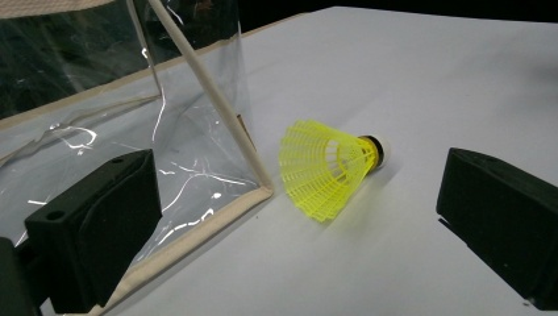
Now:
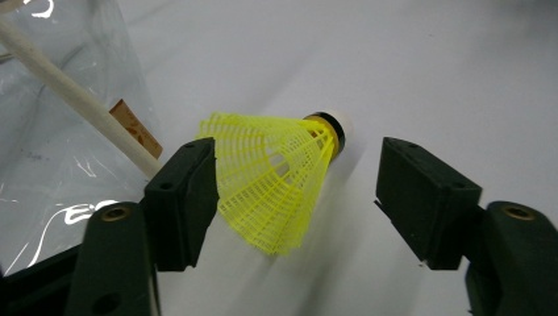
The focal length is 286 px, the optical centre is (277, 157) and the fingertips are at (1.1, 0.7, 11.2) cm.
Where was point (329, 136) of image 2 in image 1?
[373, 155]
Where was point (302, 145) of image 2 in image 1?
[355, 158]
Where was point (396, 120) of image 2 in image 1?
[429, 152]
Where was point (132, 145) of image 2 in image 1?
[245, 139]
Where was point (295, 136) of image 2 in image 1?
[351, 150]
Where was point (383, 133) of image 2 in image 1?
[416, 160]
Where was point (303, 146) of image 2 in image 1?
[356, 159]
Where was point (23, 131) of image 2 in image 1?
[166, 137]
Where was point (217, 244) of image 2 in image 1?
[285, 215]
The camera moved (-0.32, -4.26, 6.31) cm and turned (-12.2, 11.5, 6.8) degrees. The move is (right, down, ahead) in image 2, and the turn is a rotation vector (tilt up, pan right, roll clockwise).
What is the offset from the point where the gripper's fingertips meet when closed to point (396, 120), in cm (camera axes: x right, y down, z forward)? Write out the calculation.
In image 1: (429, 152)
Lens distortion: small
Corrected for the turn = (429, 152) rotated by (12.2, -11.5, -6.8) degrees = (360, 79)
Disparity in y = 79 - 120 = -41 px
Pixels from centre = 79 - 157 = -78 px
Depth = (focal length * move down - pixels from centre * move ahead) / disparity = (286 * (-4.26) - (-78) * 6.31) / (-41) = (-1218.36 - (-492.18)) / (-41) = -726.18 / (-41) = 17.7 cm
Right of the camera = (x - centre x) * depth / focal length = (396 - 277) * 17.7 / 286 = 7.4 cm
Down from the camera = (y - centre y) * depth / focal length = (120 - 157) * 17.7 / 286 = -2.3 cm
From the fingertips = (right, down, depth) - fingertips = (7.4, -2.3, 17.7) - (1.1, 0.7, 11.2) = (6.3, -3.0, 6.5) cm
Between the fingers? no
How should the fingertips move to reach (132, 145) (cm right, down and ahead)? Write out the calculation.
In image 1: (245, 139)
Lens distortion: small
Corrected for the turn = (245, 139) rotated by (12.2, -11.5, -6.8) degrees = (176, 82)
Disparity in y = 82 - 145 = -63 px
Pixels from centre = 82 - 157 = -75 px
Depth = (focal length * move down - pixels from centre * move ahead) / disparity = (286 * (-4.26) - (-75) * 6.31) / (-63) = (-1218.36 - (-473.25)) / (-63) = -745.11 / (-63) = 11.8 cm
Right of the camera = (x - centre x) * depth / focal length = (132 - 277) * 11.8 / 286 = -6.0 cm
Down from the camera = (y - centre y) * depth / focal length = (145 - 157) * 11.8 / 286 = -0.5 cm
From the fingertips = (right, down, depth) - fingertips = (-6.0, -0.5, 11.8) - (1.1, 0.7, 11.2) = (-7.1, -1.2, 0.6) cm
Between the fingers? no
